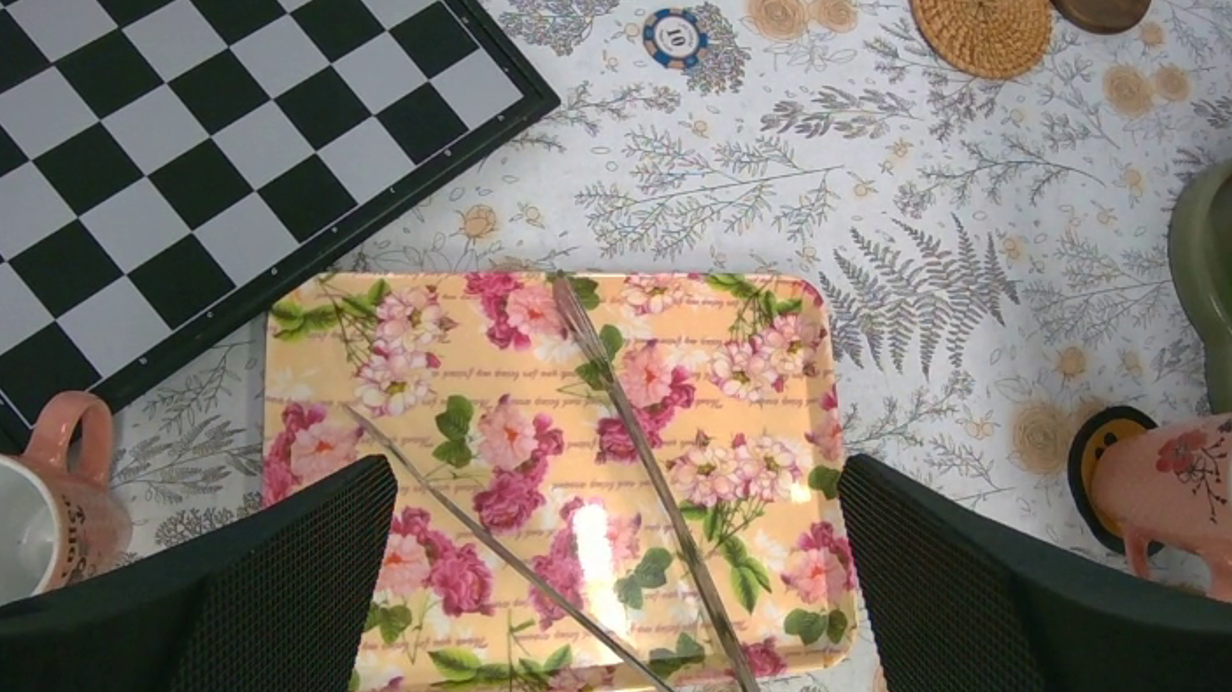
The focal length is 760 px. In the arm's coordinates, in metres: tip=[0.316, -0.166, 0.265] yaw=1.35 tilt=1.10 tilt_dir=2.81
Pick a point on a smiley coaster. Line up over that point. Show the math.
Smiley coaster: at (1120, 423)
Where the gripper would land: (523, 506)
Gap right in the picture ≈ 0.371 m
Gap up in the picture ≈ 0.054 m
Picture right, in the arm's axes = (cos(yaw), sin(yaw)) = (cos(1.35), sin(1.35)) = (0.219, 0.976)
Picture up, in the arm's axes = (-sin(yaw), cos(yaw)) = (-0.976, 0.219)
Move = gap right × picture right + gap up × picture up = 0.371 × (0.219, 0.976) + 0.054 × (-0.976, 0.219) = (0.029, 0.374) m
Goal = tip + move = (0.316, -0.166) + (0.029, 0.374) = (0.345, 0.208) m
Distance to move = √(0.029² + 0.374²) = 0.375 m
Lined up before the move (within 0.02 m)? 0.375 ≥ 0.02, so no
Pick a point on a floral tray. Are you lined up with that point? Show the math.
Floral tray: at (444, 351)
Where the gripper would land: (523, 506)
Gap right in the picture ≈ -0.043 m
Gap up in the picture ≈ 0.078 m
Picture right, in the arm's axes = (cos(yaw), sin(yaw)) = (cos(1.35), sin(1.35)) = (0.219, 0.976)
Picture up, in the arm's axes = (-sin(yaw), cos(yaw)) = (-0.976, 0.219)
Move = gap right × picture right + gap up × picture up = -0.043 × (0.219, 0.976) + 0.078 × (-0.976, 0.219) = (-0.086, -0.025) m
Goal = tip + move = (0.316, -0.166) + (-0.086, -0.025) = (0.230, -0.191) m
Distance to move = √((-0.086)² + (-0.025)²) = 0.090 m
Lined up (within 0.02 m)? 0.090 ≥ 0.02, so no
